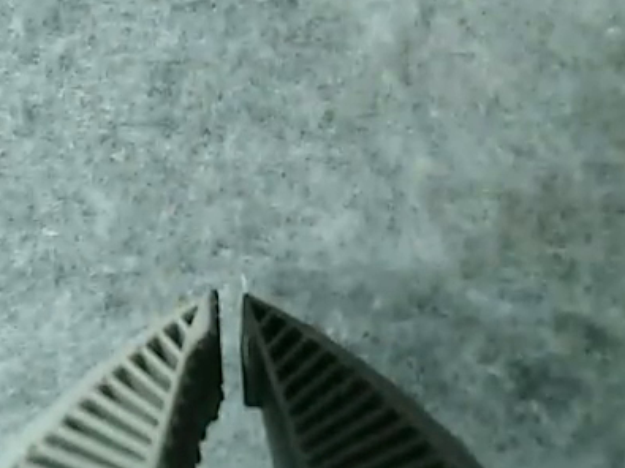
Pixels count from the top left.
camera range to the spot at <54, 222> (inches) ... 6
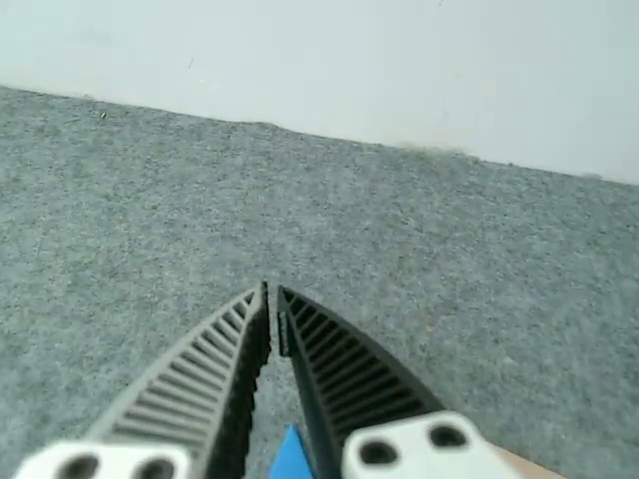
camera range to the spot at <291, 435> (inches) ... 9
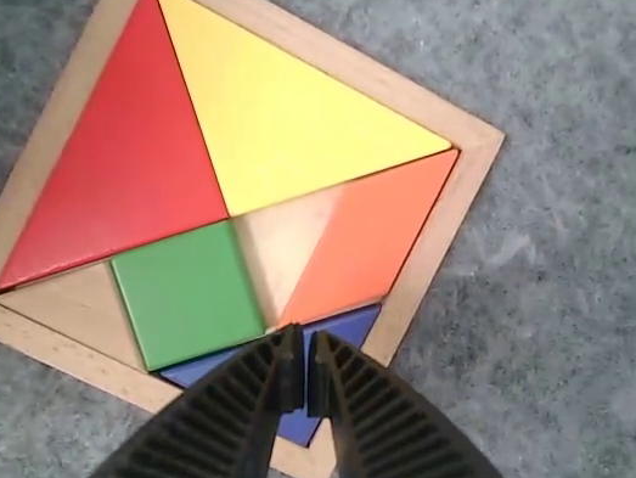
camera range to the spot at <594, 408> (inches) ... 7
